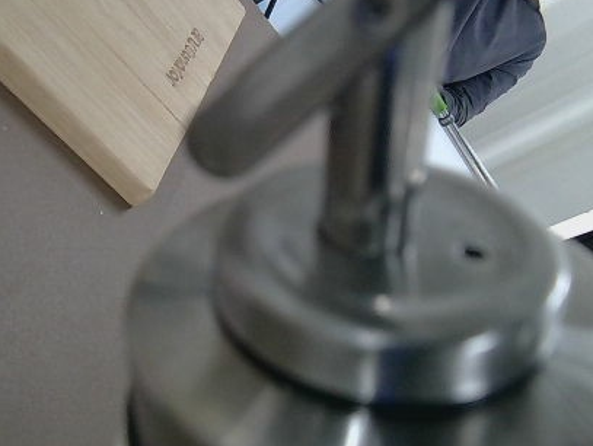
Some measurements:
Q1. How far from the spot at (462,185) is the spot at (398,203)?
(A) 32 millimeters
(B) 20 millimeters
A1. (A) 32 millimeters

Q2. How far from the spot at (108,101) is the spot at (391,174)?
(A) 266 millimeters
(B) 182 millimeters
A2. (A) 266 millimeters

Q3. How far from the spot at (341,94) is the spot at (545,386)?
(A) 58 millimeters
(B) 87 millimeters
A3. (A) 58 millimeters

Q4. depth from camera for the spot at (341,94)
(A) 49 millimeters
(B) 105 millimeters
(C) 224 millimeters
A4. (B) 105 millimeters

